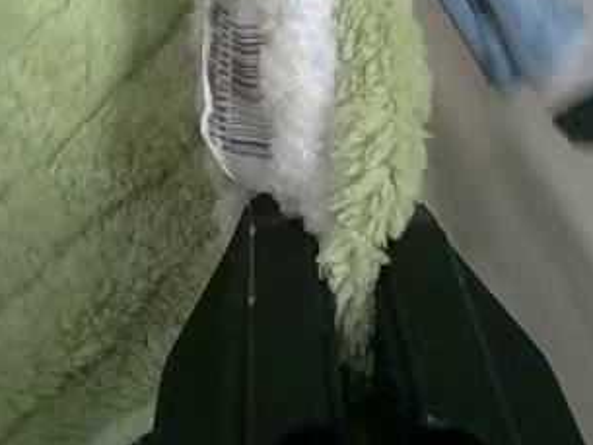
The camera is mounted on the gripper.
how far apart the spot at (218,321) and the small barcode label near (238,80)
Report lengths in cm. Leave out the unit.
3.3

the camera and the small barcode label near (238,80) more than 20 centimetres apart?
No.

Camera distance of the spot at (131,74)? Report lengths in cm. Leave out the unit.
10.7

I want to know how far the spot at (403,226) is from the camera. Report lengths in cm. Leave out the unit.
7.5

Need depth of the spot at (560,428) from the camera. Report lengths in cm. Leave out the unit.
6.5

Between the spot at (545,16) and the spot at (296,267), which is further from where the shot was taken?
spot at (545,16)

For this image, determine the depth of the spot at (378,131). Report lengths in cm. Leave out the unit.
7.4

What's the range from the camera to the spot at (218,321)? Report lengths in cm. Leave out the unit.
6.7

